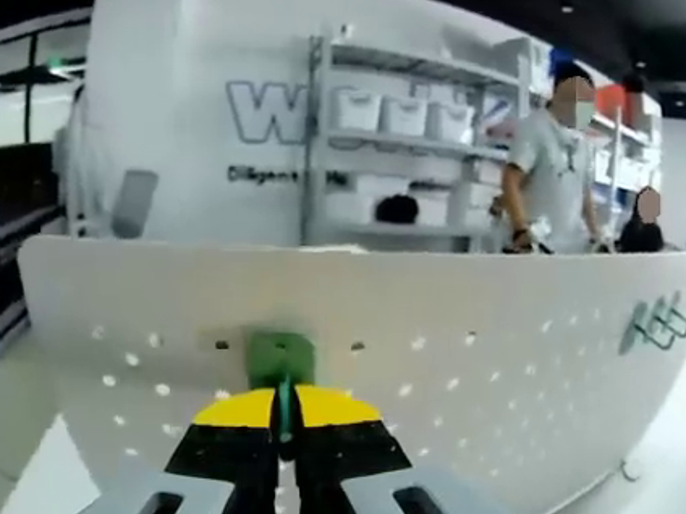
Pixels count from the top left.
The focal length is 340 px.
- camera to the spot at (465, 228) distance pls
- Roughly 8 feet.
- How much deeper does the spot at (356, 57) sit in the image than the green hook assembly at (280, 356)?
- Roughly 6 feet.
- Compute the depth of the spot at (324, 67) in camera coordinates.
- Roughly 6 feet.
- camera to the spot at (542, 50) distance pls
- Roughly 7 feet.
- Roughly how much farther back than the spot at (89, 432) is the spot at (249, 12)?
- Roughly 6 feet.
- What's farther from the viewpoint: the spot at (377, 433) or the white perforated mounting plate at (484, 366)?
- The white perforated mounting plate at (484, 366).
